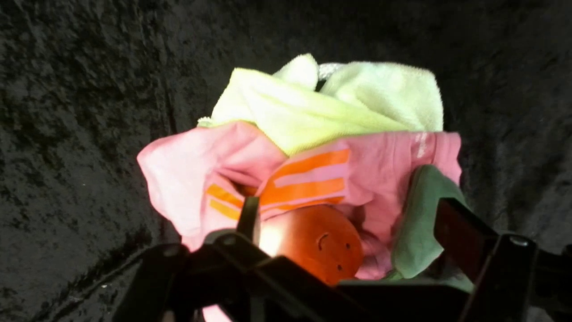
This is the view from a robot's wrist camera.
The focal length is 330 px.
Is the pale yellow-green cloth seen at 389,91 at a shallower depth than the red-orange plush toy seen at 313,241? no
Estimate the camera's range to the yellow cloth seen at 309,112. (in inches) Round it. About 9 in from the camera.
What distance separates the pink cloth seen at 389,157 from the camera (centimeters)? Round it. The camera is 23 cm from the pink cloth seen at 389,157.
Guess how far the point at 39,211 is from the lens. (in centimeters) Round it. It's roughly 35 cm from the lens.
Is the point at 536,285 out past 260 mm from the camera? no
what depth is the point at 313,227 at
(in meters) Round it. Roughly 0.21 m from the viewpoint.
